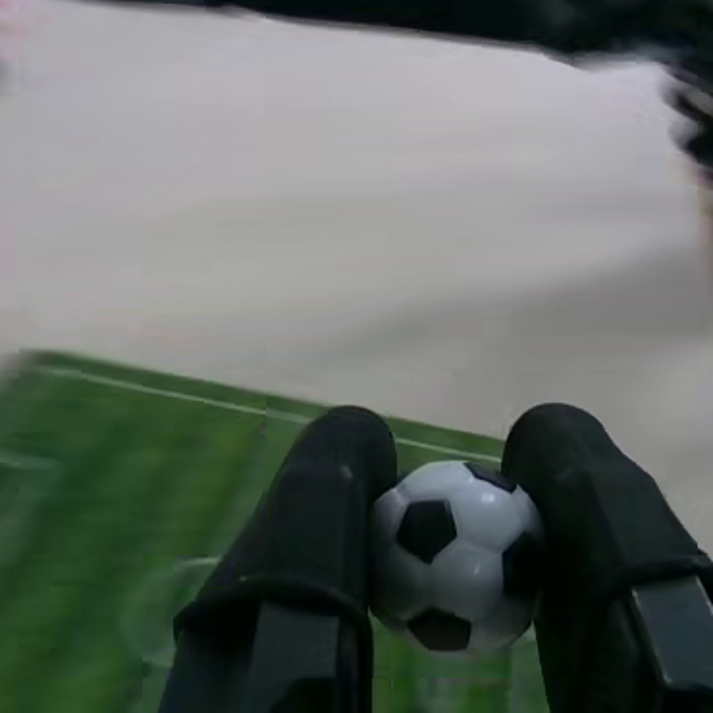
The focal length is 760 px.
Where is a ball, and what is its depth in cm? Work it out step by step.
Position in the image: (455, 527)
Opposite edges: (453, 652), (460, 463)
Size in pixels = sqrt((460 - 453)^2 + (652 - 463)^2) = 189 px
Physical size ≈ 2.0 cm
Depth = focal length * physical size / size in pixels = 760 * 2.0 / 189 = 8.0 cm
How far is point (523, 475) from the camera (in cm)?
8.9
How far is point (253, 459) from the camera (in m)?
0.270
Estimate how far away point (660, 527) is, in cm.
6.9
